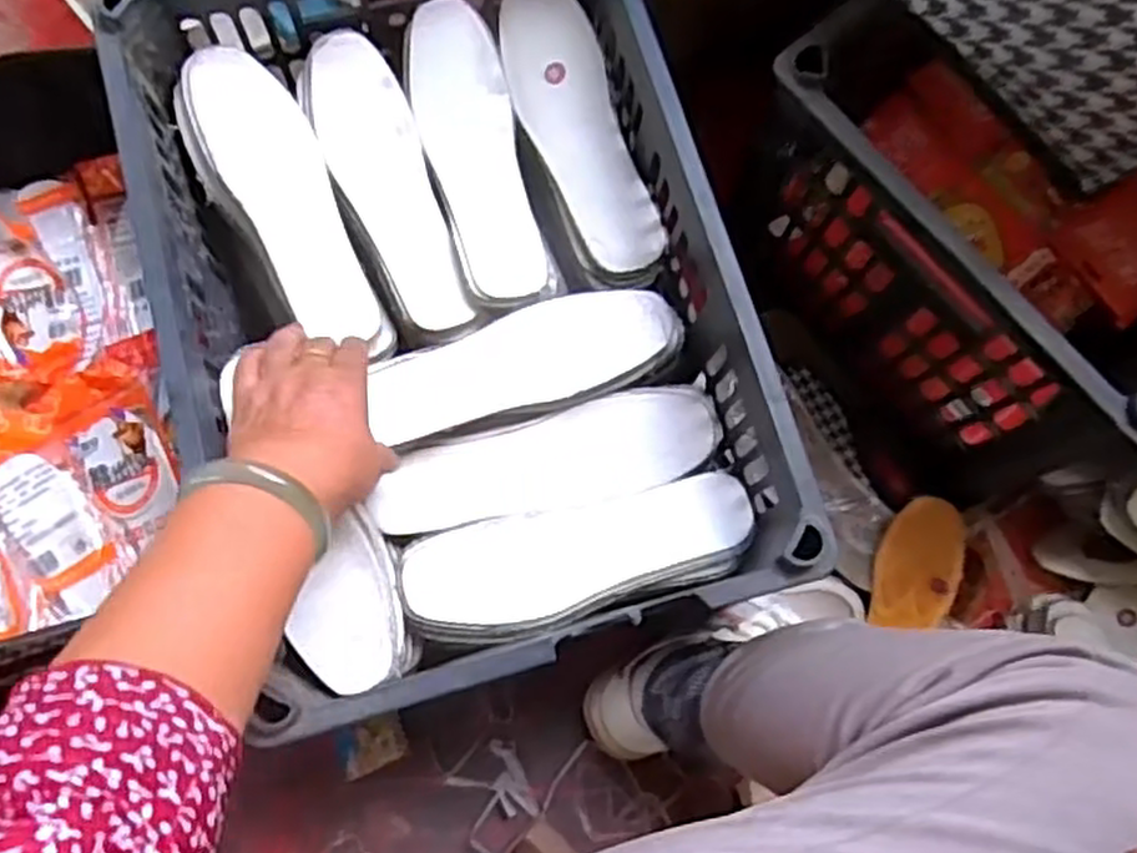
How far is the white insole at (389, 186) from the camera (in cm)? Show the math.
Endpoints: (329, 31), (442, 339)
Actual span ≈ 23.3 cm
Span in the image = sqrt((442 - 329)^2 + (339 - 31)^2) = 328 px
Focal length ≈ 890 px
Distance from the camera = focal length * actual span / span in the image = 890 * 23.3 / 328 = 63.2 cm
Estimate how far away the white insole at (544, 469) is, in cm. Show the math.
Endpoints: (370, 516), (718, 416)
Actual span ≈ 24.2 cm
Span in the image = sqrt((718 - 370)^2 + (516 - 416)^2) = 362 px
Distance from the camera = focal length * actual span / span in the image = 890 * 24.2 / 362 = 59.5 cm
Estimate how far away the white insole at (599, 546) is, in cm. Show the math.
Endpoints: (403, 601), (755, 523)
Actual span ≈ 23.2 cm
Span in the image = sqrt((755 - 403)^2 + (601 - 523)^2) = 361 px
Distance from the camera = focal length * actual span / span in the image = 890 * 23.2 / 361 = 57.2 cm
